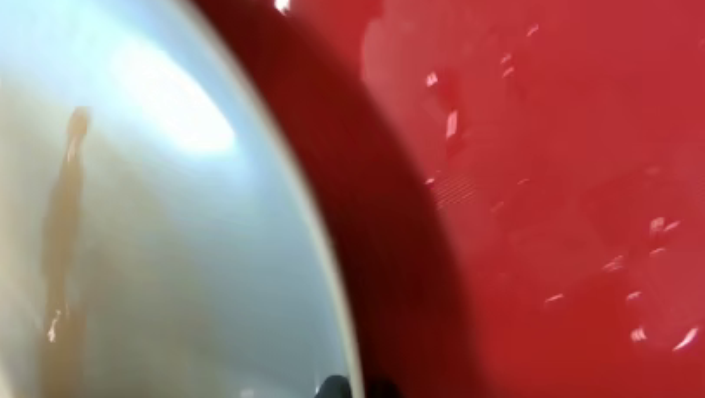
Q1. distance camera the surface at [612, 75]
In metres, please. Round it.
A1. Somewhere near 0.08m.

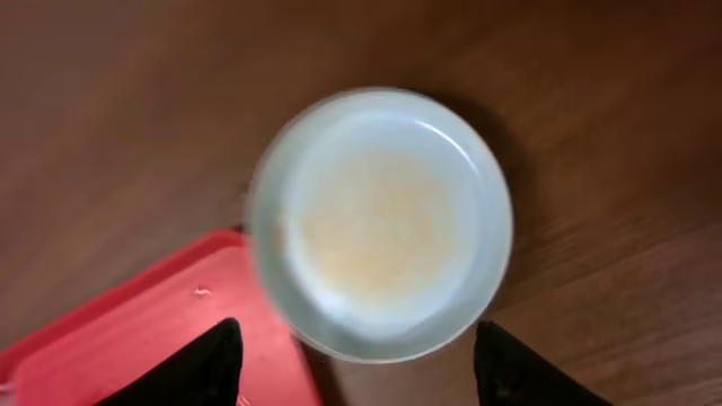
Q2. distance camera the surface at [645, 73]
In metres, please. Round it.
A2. Somewhere near 0.23m.

